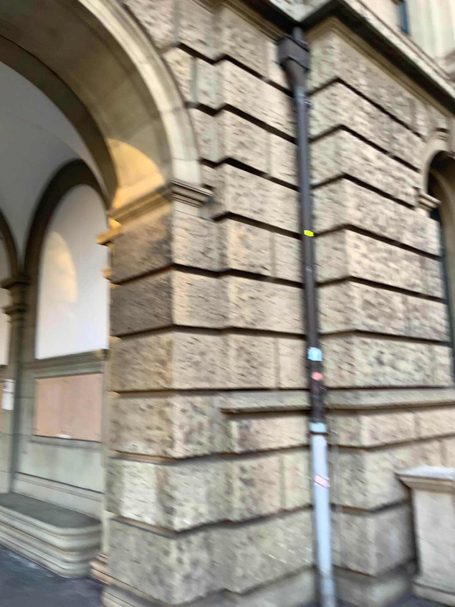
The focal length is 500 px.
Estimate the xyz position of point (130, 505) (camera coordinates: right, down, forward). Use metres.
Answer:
(-0.78, 1.69, 4.08)

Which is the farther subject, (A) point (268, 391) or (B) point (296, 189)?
(B) point (296, 189)

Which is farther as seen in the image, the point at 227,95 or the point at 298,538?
the point at 227,95

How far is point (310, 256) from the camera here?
4867 millimetres

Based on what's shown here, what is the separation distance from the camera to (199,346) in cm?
410

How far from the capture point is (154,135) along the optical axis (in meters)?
4.40

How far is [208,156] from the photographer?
450cm

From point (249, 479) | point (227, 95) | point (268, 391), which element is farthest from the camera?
point (227, 95)

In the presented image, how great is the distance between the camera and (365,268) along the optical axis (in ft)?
15.6

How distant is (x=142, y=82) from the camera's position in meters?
4.28

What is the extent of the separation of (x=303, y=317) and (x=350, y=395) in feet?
2.75

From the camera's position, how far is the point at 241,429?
4.18 m

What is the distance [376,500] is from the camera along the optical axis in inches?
169

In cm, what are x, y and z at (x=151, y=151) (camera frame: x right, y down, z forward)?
(-67, -129, 447)

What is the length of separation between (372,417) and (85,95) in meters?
4.01

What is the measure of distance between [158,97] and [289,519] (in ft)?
12.5

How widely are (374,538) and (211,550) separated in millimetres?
1436

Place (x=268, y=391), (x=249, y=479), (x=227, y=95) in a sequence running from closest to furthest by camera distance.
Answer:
(x=249, y=479) → (x=268, y=391) → (x=227, y=95)

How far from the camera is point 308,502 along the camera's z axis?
14.7 ft

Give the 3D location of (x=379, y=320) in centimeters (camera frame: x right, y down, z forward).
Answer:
(143, 22, 471)

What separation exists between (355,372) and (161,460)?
1.88 meters

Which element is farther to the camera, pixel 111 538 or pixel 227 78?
pixel 227 78

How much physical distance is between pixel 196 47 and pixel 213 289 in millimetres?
2252
